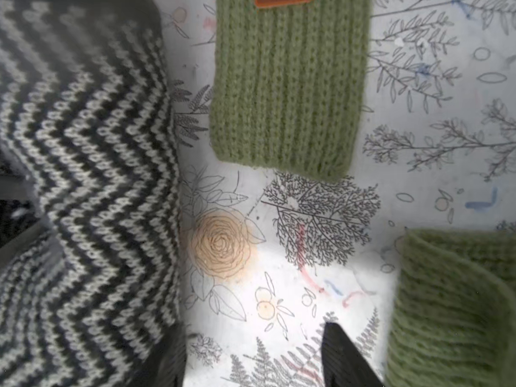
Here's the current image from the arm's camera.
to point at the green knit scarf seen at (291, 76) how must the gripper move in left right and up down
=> right: 1.9 centimeters / up: 6.4 centimeters
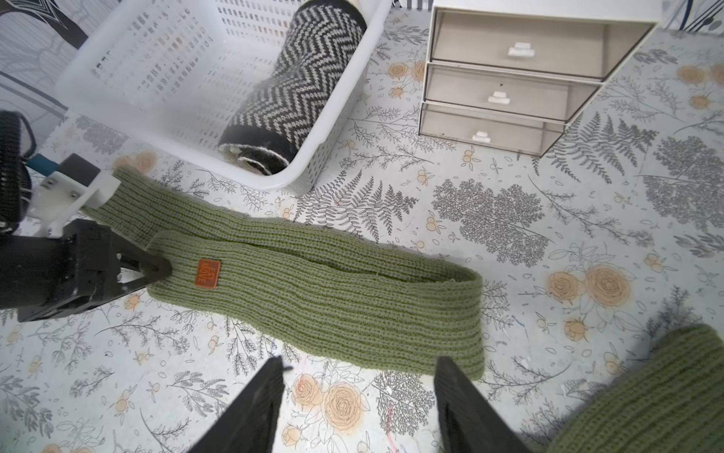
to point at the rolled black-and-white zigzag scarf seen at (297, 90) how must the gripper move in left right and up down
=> left: 6.3 centimeters / up: 8.8 centimeters
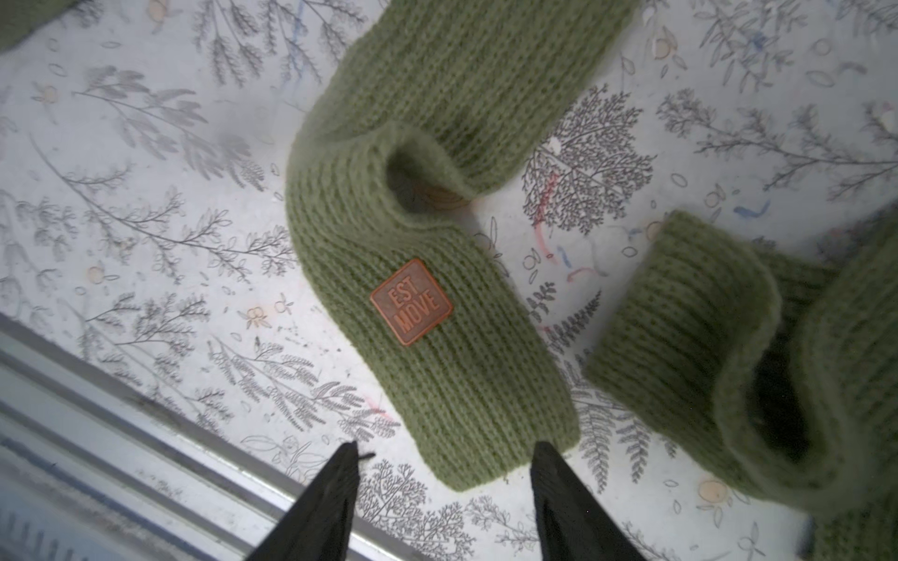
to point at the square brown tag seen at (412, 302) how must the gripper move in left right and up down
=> left: 1.7 centimeters / up: 1.1 centimeters
